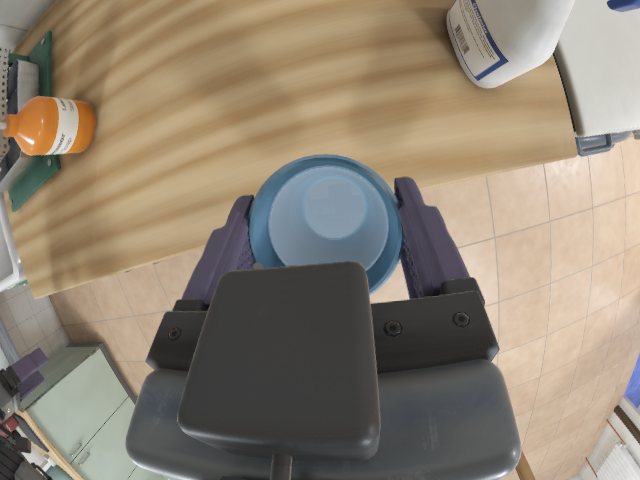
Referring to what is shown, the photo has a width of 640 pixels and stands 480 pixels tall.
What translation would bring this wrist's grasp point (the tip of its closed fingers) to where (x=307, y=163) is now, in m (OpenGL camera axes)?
(-0.009, 0.018, 0.026)

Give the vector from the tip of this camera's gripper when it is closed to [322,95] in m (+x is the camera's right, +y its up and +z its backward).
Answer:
(-0.001, 0.134, -0.122)

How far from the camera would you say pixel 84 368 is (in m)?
1.280

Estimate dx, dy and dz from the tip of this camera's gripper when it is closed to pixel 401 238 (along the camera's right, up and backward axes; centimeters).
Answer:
(3.5, -1.7, 2.6)

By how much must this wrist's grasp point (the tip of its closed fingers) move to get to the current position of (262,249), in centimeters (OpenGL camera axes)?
(-3.3, -2.3, 0.8)

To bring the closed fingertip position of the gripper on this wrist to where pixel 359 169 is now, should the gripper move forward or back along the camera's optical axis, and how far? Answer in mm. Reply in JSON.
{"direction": "back", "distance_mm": 30}

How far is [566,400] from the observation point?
51.65 inches

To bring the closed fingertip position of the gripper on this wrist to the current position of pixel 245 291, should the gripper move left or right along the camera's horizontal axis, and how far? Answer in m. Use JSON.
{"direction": "left", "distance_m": 0.018}

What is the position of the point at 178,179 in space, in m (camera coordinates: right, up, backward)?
(-0.172, 0.074, -0.318)

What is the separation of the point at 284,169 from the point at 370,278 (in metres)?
0.071

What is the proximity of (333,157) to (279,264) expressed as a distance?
68 mm

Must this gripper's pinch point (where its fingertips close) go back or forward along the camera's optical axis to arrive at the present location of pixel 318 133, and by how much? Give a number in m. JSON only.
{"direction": "forward", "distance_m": 0.133}

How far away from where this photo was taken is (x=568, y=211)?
1.042 m

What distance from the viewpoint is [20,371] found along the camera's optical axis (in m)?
0.243

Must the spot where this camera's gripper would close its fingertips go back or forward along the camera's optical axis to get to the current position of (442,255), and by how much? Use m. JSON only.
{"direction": "back", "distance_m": 0.062}

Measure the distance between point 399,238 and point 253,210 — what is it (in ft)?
0.231

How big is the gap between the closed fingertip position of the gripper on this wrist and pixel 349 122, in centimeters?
16.6

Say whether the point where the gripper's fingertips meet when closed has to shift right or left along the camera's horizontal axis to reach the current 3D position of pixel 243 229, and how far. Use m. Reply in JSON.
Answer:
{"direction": "left", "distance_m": 0.038}

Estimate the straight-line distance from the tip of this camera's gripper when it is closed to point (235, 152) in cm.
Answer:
19.3

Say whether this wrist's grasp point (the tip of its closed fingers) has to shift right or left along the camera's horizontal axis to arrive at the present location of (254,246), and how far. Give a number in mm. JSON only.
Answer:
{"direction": "left", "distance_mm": 36}
